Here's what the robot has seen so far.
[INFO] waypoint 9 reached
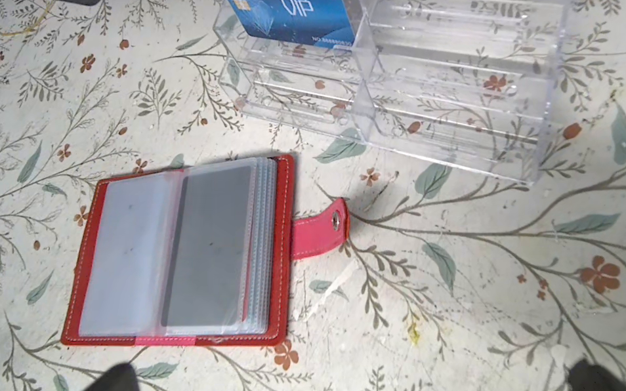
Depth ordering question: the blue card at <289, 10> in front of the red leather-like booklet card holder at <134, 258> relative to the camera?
yes

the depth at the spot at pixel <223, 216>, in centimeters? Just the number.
27.6

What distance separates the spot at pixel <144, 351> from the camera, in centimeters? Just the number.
29.4

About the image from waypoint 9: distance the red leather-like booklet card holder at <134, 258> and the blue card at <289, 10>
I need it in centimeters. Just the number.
17.6

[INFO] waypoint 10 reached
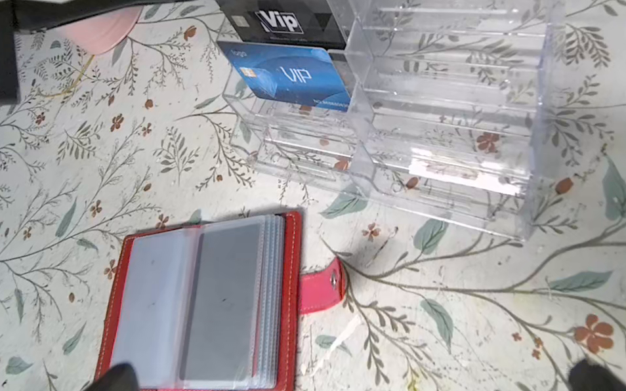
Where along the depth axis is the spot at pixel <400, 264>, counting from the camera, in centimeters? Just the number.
25.8

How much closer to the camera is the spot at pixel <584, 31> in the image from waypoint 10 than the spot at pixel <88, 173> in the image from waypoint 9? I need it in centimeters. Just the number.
12.1

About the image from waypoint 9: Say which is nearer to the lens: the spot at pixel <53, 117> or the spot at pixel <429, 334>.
spot at pixel <429, 334>

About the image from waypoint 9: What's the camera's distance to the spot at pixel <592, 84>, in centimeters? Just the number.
21.7

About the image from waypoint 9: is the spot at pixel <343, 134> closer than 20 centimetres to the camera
no

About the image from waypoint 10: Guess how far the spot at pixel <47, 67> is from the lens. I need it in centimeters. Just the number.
53.4

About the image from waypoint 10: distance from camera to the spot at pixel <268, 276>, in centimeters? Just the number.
28.5

